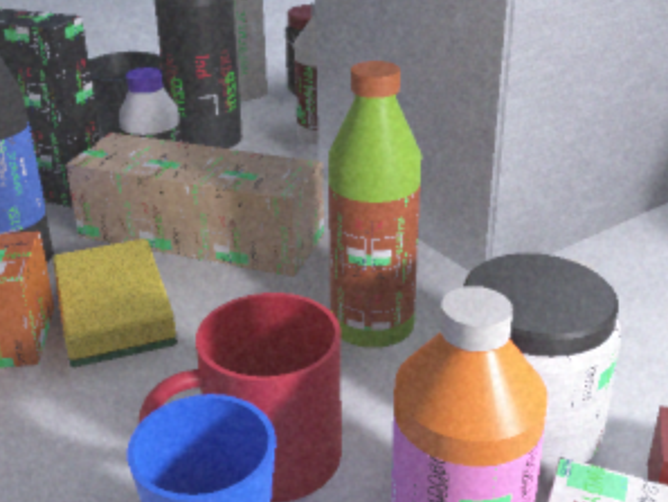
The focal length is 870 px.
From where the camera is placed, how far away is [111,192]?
2.261 feet

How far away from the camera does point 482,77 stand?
0.595 metres

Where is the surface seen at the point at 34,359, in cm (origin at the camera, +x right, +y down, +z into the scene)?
(-20.1, 7.2, 57.7)

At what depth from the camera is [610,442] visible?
518 mm

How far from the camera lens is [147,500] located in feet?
1.230

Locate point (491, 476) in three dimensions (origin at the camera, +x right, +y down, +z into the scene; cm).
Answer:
(6.8, 9.7, 38.4)

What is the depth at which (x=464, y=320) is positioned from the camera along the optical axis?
14.55 inches

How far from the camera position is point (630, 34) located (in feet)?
2.094

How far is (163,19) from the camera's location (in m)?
0.806

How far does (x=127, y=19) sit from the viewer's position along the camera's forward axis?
1287 millimetres

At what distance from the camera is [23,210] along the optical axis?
653 millimetres

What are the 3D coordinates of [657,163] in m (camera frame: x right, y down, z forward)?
(0.270, -0.074, 0.733)
